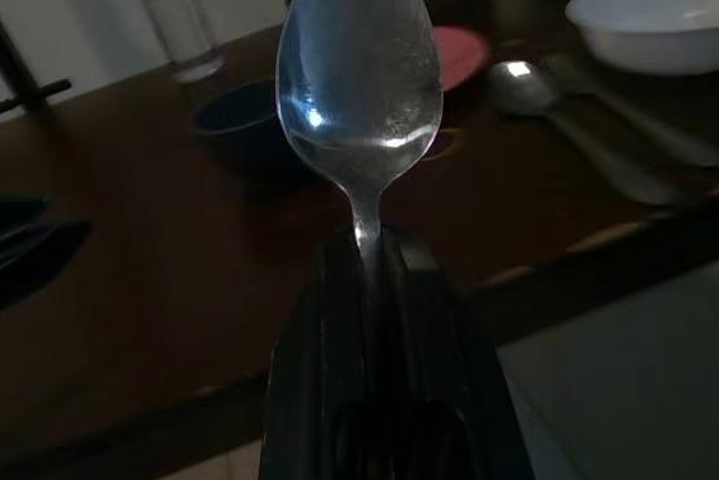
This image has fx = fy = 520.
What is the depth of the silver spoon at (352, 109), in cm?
13.1
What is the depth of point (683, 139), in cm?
31.2
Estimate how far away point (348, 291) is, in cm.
8.1
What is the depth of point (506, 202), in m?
0.31
